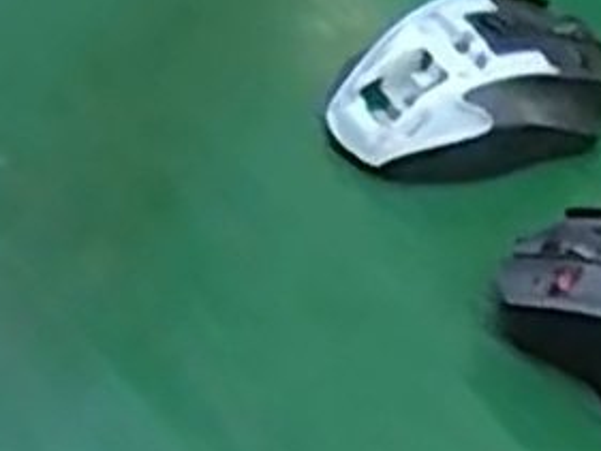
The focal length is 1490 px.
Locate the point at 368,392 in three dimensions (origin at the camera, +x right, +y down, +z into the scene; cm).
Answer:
(2.2, 5.5, 49.2)

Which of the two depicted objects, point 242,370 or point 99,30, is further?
point 99,30

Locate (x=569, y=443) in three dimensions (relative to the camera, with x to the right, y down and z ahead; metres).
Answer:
(0.086, 0.070, 0.486)

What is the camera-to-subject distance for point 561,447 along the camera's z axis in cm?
48.5

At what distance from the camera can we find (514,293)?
19.89 inches

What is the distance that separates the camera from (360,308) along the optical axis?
1.699ft

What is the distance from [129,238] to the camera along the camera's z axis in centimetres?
52.8

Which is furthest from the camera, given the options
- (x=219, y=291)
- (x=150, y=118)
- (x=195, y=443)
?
(x=150, y=118)

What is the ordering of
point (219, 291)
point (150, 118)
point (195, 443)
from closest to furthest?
1. point (195, 443)
2. point (219, 291)
3. point (150, 118)

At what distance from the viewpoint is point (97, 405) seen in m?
0.466

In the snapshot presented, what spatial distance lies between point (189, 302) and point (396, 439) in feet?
0.279

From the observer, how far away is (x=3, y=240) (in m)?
0.529

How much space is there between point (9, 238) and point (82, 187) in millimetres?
33

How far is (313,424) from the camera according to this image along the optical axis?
47.9 cm

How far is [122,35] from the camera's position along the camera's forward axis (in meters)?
0.593

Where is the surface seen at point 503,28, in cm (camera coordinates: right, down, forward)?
(7.7, -7.4, 57.7)

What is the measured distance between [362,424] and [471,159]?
0.124m

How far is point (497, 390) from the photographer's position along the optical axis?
0.499 meters

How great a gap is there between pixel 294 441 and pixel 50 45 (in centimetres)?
20.4

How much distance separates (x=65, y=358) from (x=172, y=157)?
10.3 centimetres

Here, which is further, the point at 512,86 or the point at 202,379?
the point at 512,86

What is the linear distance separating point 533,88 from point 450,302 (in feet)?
0.306
